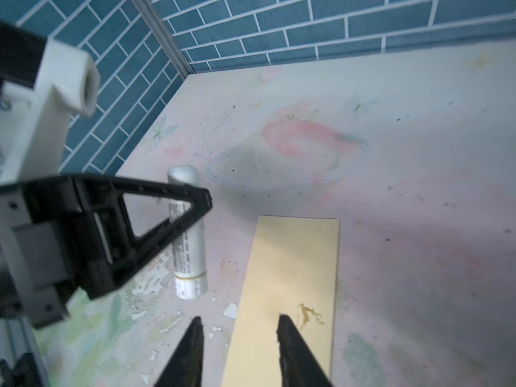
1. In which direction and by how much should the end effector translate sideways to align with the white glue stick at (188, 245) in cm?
left by 3.4
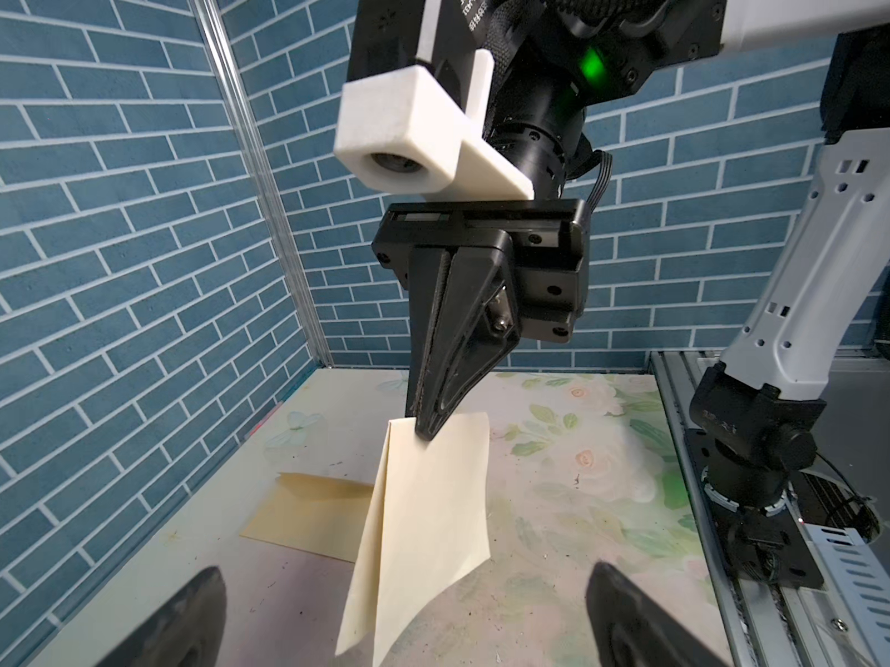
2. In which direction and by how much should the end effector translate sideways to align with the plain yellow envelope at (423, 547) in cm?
right by 1.2
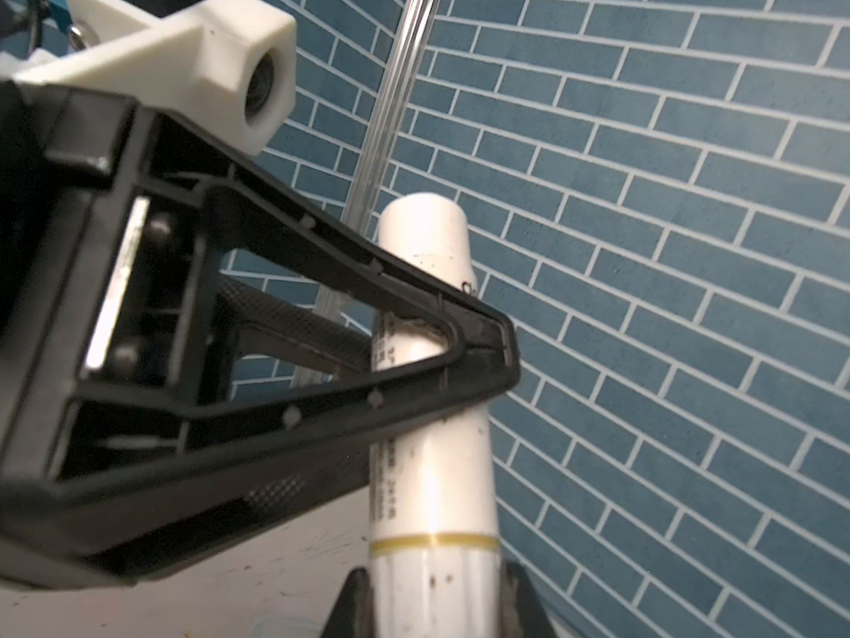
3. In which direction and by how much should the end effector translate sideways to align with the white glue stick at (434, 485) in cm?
right by 0.2
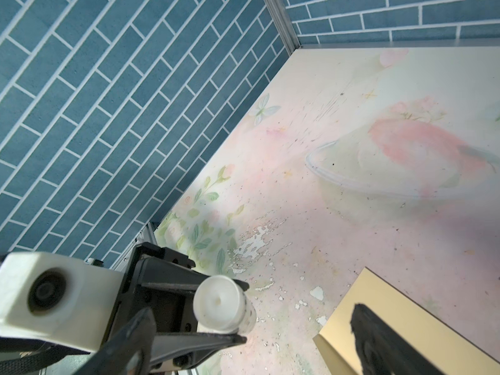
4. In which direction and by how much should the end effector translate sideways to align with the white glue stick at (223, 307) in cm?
left by 1.3
